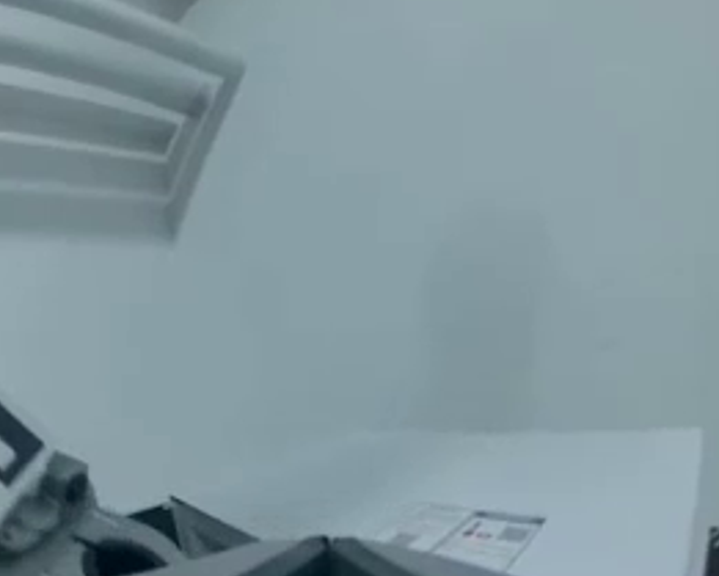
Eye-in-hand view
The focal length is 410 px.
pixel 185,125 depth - 149 cm.
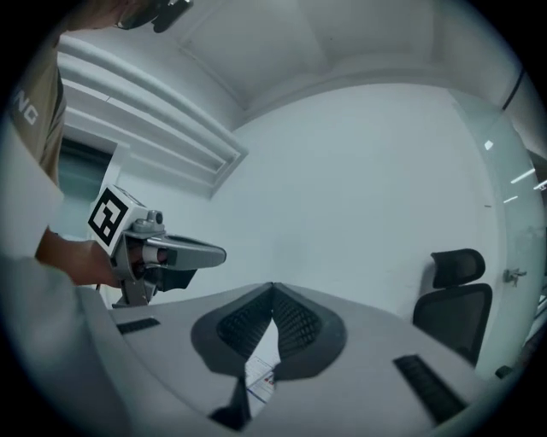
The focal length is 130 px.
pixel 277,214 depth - 90 cm.
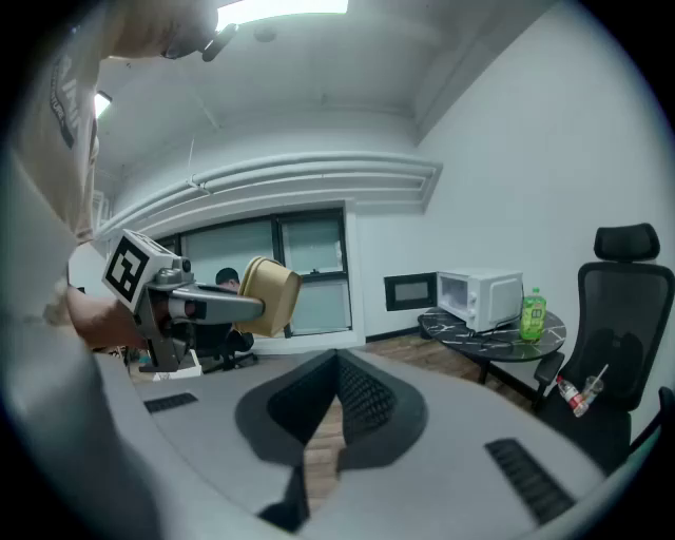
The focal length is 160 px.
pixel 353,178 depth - 170 cm.
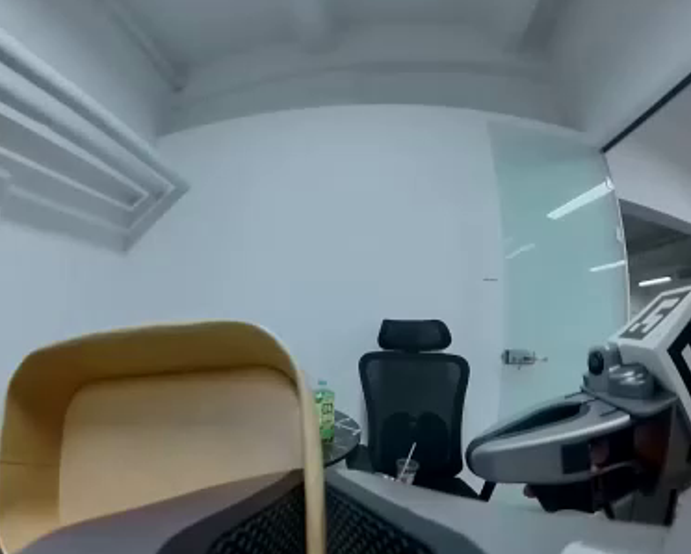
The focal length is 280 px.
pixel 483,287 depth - 150 cm.
